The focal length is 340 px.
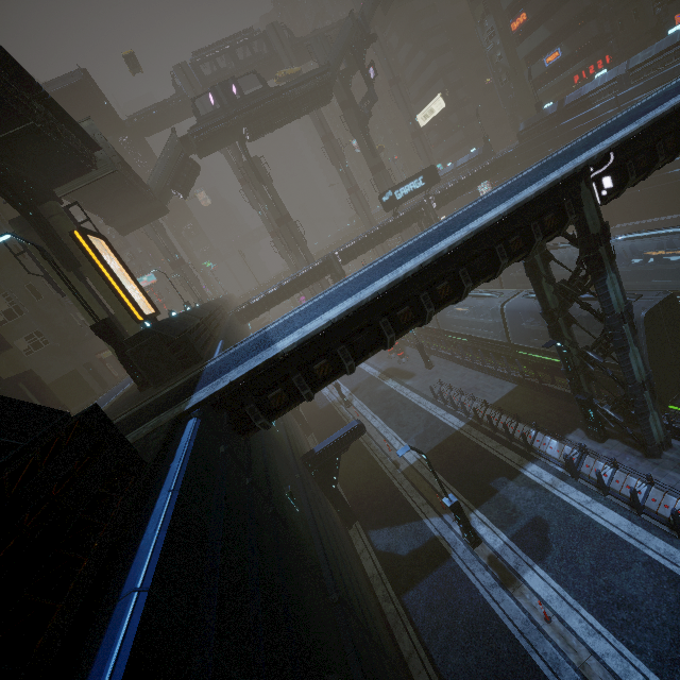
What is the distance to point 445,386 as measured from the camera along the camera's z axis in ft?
84.7

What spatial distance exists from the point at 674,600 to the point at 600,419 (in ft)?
22.5

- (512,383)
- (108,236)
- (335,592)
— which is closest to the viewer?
(335,592)

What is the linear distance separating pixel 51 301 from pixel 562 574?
111ft

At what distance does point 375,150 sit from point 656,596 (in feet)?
169

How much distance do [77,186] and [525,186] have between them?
887 inches

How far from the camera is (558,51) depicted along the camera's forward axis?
40.7 m

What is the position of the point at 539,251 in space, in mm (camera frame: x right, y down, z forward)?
(8011, -3568, 13672)

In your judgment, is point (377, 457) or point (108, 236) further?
point (108, 236)

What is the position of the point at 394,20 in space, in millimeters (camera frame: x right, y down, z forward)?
(9998, -58339, 62125)

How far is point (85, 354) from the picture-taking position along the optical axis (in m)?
27.9

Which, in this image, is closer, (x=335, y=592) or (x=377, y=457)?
(x=335, y=592)

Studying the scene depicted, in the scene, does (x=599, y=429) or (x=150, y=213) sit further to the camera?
(x=150, y=213)

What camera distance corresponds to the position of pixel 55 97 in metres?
37.5

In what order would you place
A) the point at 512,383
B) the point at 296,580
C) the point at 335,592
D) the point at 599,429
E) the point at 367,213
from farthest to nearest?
the point at 367,213, the point at 512,383, the point at 599,429, the point at 335,592, the point at 296,580

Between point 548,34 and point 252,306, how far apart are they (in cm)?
4779

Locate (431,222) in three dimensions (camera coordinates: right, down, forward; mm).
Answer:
(11260, -14384, 41656)

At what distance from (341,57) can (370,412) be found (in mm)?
41211

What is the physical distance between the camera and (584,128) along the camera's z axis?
34.0 m

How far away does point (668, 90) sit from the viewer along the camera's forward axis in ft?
42.3

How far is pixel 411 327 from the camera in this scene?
31.4 feet

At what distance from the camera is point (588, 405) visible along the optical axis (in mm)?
14766

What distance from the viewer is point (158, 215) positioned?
40.2 meters
